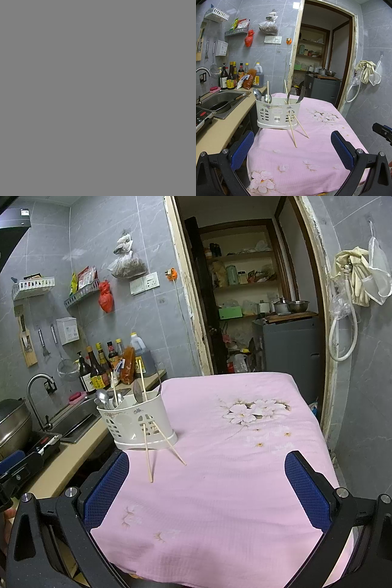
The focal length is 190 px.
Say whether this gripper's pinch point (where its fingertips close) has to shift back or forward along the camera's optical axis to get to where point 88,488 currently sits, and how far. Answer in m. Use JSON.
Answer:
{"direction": "back", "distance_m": 0.061}

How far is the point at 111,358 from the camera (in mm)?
1015

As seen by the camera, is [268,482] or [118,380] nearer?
[268,482]

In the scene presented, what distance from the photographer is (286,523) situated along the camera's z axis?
18.8 cm

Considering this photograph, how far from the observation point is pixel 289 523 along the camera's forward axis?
18.8cm

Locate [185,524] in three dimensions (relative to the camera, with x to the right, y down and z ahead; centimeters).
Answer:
(-1.8, 19.4, 22.2)

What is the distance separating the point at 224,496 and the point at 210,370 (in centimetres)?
80.3

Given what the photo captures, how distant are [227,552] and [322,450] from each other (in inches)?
10.27

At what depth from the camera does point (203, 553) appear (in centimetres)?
17.4

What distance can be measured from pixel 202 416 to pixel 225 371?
135.5 cm

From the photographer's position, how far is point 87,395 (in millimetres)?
970

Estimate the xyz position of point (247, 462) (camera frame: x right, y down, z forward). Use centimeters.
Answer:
(9.7, 13.3, 32.2)

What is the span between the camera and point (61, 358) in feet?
2.871

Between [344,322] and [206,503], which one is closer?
[206,503]

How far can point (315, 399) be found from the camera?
4.184 ft

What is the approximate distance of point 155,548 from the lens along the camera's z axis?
180mm

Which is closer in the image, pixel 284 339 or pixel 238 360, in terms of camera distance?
pixel 284 339

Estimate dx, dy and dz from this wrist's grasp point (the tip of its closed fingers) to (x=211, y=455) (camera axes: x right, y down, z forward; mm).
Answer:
(24, 89, 241)

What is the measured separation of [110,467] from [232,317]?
202.8 centimetres

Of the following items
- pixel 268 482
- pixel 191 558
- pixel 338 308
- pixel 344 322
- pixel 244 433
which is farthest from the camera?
pixel 344 322

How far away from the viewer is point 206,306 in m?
1.616

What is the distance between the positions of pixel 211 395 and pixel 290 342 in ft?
2.897

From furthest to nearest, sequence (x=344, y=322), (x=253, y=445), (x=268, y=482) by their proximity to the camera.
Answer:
(x=344, y=322), (x=253, y=445), (x=268, y=482)

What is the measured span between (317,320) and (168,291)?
102.1 cm

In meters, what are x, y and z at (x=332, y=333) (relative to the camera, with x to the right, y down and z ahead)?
(0.597, -0.266, 0.629)

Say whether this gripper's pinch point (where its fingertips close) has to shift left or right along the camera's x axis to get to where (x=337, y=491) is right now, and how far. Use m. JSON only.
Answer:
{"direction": "right", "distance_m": 0.056}

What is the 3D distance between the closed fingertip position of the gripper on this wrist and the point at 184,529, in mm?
179
